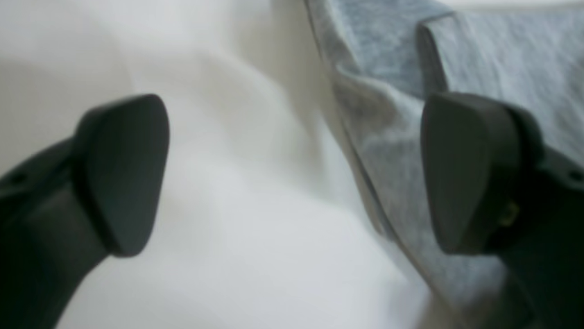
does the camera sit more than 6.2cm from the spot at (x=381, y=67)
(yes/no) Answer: yes
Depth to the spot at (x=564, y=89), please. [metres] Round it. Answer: 0.16m
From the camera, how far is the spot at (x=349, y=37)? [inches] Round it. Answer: 6in
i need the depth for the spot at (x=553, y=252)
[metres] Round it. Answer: 0.07m
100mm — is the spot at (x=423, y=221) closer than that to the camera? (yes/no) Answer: no
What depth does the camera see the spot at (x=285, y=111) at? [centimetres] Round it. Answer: 17cm
